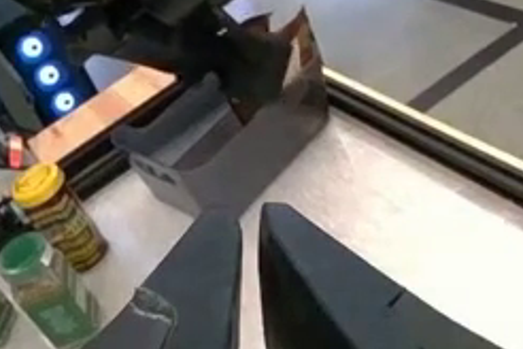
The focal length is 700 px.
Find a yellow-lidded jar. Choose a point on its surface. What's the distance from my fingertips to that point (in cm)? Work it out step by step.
Where the fingertips would meet: at (261, 240), depth ≈ 10.9 cm
Yellow-lidded jar: at (54, 209), depth ≈ 63.6 cm
Forward = object depth − fingertip depth = 63.6 − 10.9 = 52.7 cm
Right of the fingertips ≈ -13.9 cm
Down from the fingertips ≈ 6.2 cm
Straight-line distance = √(forward² + right² + down²) = √(52.7² + (-13.9)² + 6.2²) = 54.9 cm
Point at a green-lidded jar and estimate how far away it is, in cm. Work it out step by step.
Location: (54, 296)
Edges: (25, 309), (72, 269)
Apparent size = √((72 − 25)² + (309 − 269)²) = 62 px
True size ≈ 4.9 cm
Depth = focal length × true size ÷ apparent size = 700 × 4.9 ÷ 62 = 55.3 cm
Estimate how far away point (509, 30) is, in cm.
211.3
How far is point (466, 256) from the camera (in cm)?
53.0
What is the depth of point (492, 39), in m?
2.12
